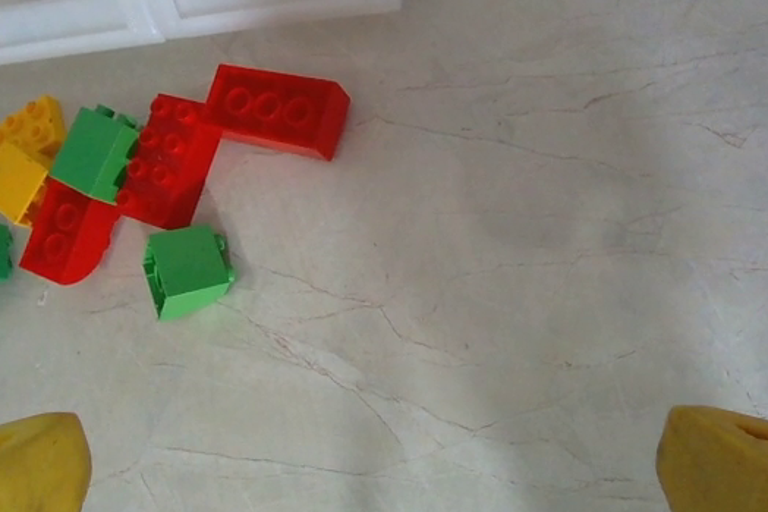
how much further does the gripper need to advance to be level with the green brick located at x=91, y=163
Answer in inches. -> 7.6
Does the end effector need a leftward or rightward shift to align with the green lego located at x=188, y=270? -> left
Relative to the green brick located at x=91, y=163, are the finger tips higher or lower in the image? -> lower
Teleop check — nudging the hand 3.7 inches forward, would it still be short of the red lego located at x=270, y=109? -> yes
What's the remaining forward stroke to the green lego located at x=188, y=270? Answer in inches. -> 6.0
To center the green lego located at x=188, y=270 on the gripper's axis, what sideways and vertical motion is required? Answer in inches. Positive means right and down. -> [-3.1, 2.3]
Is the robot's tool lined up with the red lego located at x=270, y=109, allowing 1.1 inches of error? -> no
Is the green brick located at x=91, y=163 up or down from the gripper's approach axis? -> down
